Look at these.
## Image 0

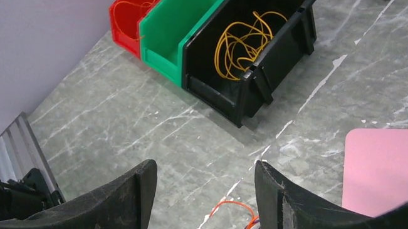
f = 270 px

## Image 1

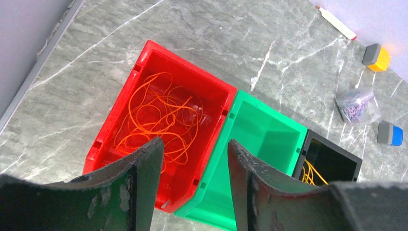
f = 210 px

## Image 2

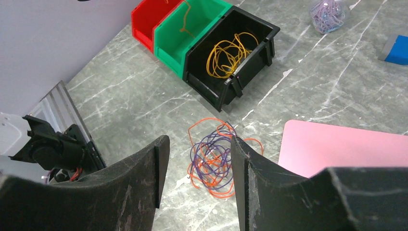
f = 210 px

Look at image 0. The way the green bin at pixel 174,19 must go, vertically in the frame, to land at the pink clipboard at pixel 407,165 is down.
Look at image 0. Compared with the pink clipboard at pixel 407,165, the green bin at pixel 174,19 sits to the left in the photo.
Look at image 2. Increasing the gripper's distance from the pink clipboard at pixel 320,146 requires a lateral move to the left.
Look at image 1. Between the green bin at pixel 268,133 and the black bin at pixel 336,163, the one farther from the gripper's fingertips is the black bin.
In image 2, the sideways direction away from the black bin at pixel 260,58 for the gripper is left.
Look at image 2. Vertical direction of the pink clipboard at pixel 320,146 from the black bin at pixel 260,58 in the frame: down
